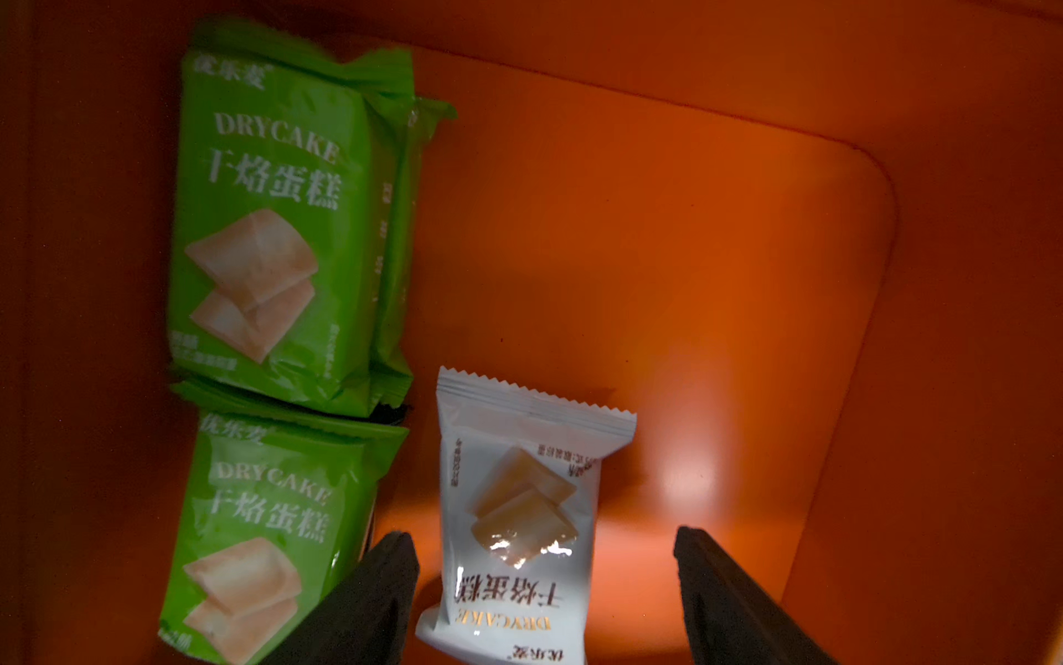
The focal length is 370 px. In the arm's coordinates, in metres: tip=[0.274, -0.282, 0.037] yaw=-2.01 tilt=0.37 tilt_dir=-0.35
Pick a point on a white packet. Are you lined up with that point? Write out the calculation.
White packet: at (526, 441)
Going straight down, the gripper lands at: (538, 527)
Gap right in the picture ~ -0.003 m
Gap up in the picture ~ 0.023 m
Picture right, in the arm's axes = (cos(yaw), sin(yaw)) = (cos(-2.01), sin(-2.01)) = (-0.425, -0.905)
Picture up, in the arm's axes = (-sin(yaw), cos(yaw)) = (0.905, -0.425)
Move = gap right * picture right + gap up * picture up = -0.003 * (-0.425, -0.905) + 0.023 * (0.905, -0.425) = (0.022, -0.007) m
New position = tip + move = (0.274, -0.282) + (0.022, -0.007) = (0.296, -0.289) m
Distance to move = sqrt(0.022**2 + (-0.007)**2) = 0.023 m
Lined up (within 0.02 m)? 0.023 >= 0.02, so no
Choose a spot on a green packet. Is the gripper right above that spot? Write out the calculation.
Green packet: at (297, 142)
Going straight down, the gripper lands at: (538, 527)
Gap right in the picture ~ -0.051 m
Gap up in the picture ~ 0.091 m
Picture right, in the arm's axes = (cos(yaw), sin(yaw)) = (cos(-2.01), sin(-2.01)) = (-0.425, -0.905)
Picture up, in the arm's axes = (-sin(yaw), cos(yaw)) = (0.905, -0.425)
Move = gap right * picture right + gap up * picture up = -0.051 * (-0.425, -0.905) + 0.091 * (0.905, -0.425) = (0.104, 0.007) m
New position = tip + move = (0.274, -0.282) + (0.104, 0.007) = (0.378, -0.275) m
Distance to move = sqrt(0.104**2 + 0.007**2) = 0.104 m
Lined up (within 0.02 m)? 0.104 >= 0.02, so no
